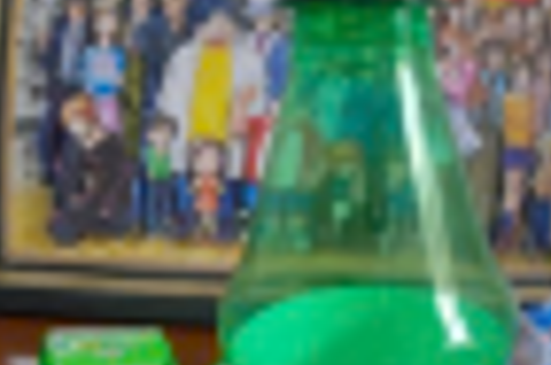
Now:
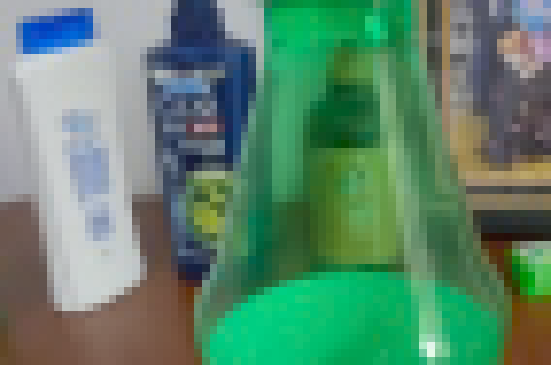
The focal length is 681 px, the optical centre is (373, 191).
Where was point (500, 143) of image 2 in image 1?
[65, 218]
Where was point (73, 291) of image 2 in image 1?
out of view
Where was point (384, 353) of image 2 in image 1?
moved
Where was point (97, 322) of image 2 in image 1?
out of view
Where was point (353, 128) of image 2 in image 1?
moved
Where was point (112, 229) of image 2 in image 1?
out of view
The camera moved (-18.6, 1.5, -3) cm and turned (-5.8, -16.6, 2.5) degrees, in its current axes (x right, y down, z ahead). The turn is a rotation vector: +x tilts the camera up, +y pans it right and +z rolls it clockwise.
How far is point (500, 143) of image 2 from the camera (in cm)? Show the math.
Same point in image 1: (65, 218)
Lens distortion: too large to triangulate
Depth: about 53.8 cm
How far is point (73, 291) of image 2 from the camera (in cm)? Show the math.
Same point in image 1: out of view, so can't triangulate
Depth: about 44.6 cm
